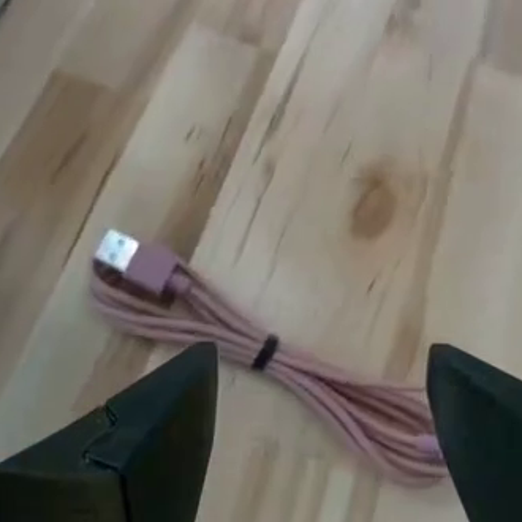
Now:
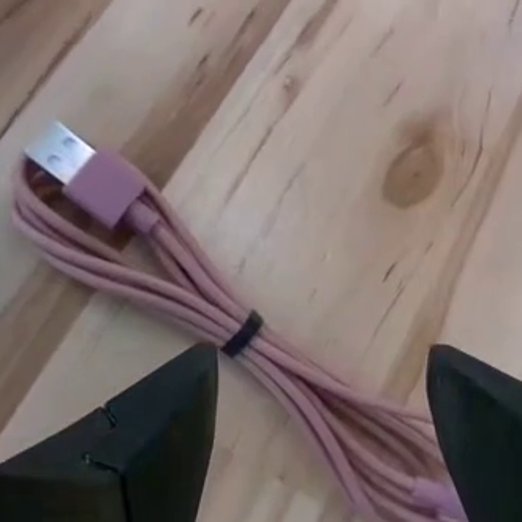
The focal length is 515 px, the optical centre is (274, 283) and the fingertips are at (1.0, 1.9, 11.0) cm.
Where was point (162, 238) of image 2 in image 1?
[195, 294]
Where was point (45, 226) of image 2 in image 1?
[114, 302]
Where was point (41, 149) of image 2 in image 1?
[104, 250]
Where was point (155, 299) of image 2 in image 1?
[196, 338]
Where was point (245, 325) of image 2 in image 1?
[265, 344]
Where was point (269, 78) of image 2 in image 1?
[251, 165]
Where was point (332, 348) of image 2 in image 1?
[337, 351]
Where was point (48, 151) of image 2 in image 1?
[108, 251]
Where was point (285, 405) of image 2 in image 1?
[307, 399]
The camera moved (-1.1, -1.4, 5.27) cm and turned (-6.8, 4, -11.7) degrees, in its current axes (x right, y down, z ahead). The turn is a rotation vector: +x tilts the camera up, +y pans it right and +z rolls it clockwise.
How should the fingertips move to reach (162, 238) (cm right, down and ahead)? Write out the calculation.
Same point in image 1: (195, 294)
Lens distortion: small
Corrected for the turn = (195, 294) rotated by (6.8, -4, 11.7) degrees = (163, 213)
Disparity in y = 213 - 238 = -25 px
Pixels from centre = 213 - 283 = -70 px
Depth = (focal length · move down - pixels from centre · move ahead) / disparity = (515 · (-1.4) - (-70) · 5.27) / (-25) = (-721 - (-368.9)) / (-25) = -352.1 / (-25) = 14.1 cm
Right of the camera = (x - centre x) · depth / focal length = (162 - 274) · 14.1 / 515 = -3.1 cm
Down from the camera = (y - centre y) · depth / focal length = (238 - 283) · 14.1 / 515 = -1.2 cm
From the fingertips = (right, down, depth) - fingertips = (-3.1, -1.2, 14.1) - (1.0, 1.9, 11.0) = (-4.1, -3.1, 3.1) cm
Would closing now pinch that exact spot? no
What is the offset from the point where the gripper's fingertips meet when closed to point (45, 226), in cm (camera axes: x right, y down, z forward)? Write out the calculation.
Same point in image 1: (114, 302)
Lens distortion: small
Corrected for the turn = (114, 302) rotated by (6.8, -4, 11.7) degrees = (78, 203)
Disparity in x = 78 - 45 = 33 px
Pixels from centre = 78 - 274 = -196 px
Depth = (focal length · move right - pixels from centre · move ahead) / disparity = (515 · (-1.1) - (-196) · 5.27) / 33 = (-566.5 - (-1032.92)) / 33 = 466.42 / 33 = 14.1 cm
Right of the camera = (x - centre x) · depth / focal length = (45 - 274) · 14.1 / 515 = -6.3 cm
Down from the camera = (y - centre y) · depth / focal length = (226 - 283) · 14.1 / 515 = -1.6 cm
From the fingertips = (right, down, depth) - fingertips = (-6.3, -1.6, 14.1) - (1.0, 1.9, 11.0) = (-7.3, -3.5, 3.1) cm
Would closing now pinch that exact spot? no
